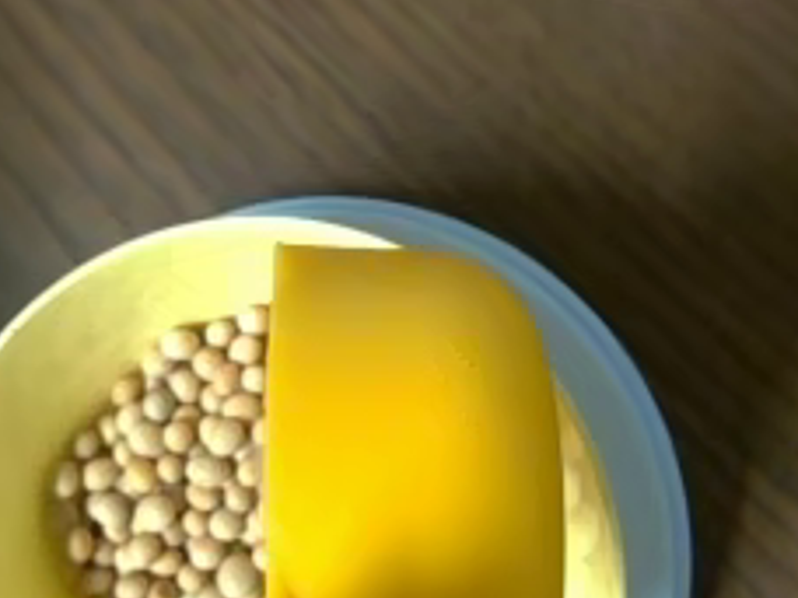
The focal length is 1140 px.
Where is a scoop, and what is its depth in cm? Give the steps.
Pixel: (414, 536)
Edge pixels: (267, 515), (561, 515)
Size in the image = 561 - 267 = 294 px
Real size ≈ 3.1 cm
Distance = focal length · real size / size in the image = 1140 · 3.1 / 294 = 12.0 cm
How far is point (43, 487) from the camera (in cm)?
22.2
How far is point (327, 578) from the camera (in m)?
0.112
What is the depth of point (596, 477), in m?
0.170
